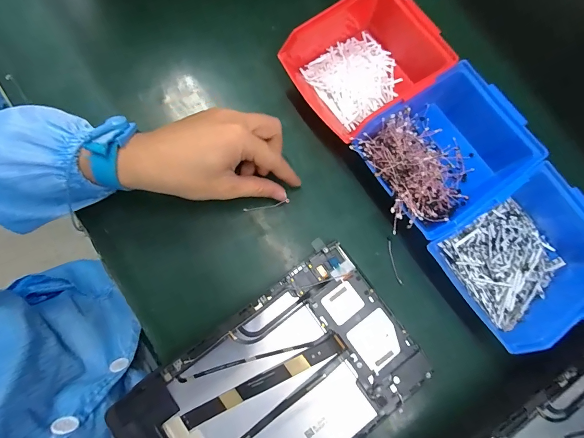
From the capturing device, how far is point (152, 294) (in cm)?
31.2

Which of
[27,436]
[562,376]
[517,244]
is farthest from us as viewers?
[517,244]

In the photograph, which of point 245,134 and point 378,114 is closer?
point 245,134

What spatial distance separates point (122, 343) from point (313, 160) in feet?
1.017

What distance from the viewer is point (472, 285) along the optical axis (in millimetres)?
322

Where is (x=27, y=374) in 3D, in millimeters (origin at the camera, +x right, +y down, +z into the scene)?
(-216, 127, 269)

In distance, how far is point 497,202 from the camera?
28.8 centimetres

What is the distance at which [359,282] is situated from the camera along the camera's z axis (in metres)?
0.310

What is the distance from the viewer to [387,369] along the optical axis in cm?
29.6

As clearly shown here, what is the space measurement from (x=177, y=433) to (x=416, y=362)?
214mm

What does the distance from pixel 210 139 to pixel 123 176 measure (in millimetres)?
74

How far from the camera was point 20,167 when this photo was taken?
0.242 meters

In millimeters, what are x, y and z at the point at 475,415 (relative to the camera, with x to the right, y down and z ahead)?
(165, 177, 297)

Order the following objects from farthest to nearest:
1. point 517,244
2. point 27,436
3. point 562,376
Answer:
point 517,244
point 562,376
point 27,436

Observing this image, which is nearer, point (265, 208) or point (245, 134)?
point (245, 134)

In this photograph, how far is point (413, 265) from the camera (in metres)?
0.338

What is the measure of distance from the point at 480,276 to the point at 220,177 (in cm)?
26.7

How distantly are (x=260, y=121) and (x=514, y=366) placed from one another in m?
0.332

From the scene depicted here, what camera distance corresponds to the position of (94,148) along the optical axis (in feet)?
0.823

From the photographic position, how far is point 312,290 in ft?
0.996

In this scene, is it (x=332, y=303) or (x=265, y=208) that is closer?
(x=332, y=303)

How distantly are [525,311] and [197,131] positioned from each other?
1.137 ft

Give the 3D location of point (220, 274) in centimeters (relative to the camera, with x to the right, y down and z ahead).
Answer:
(-7.0, 5.5, 32.6)
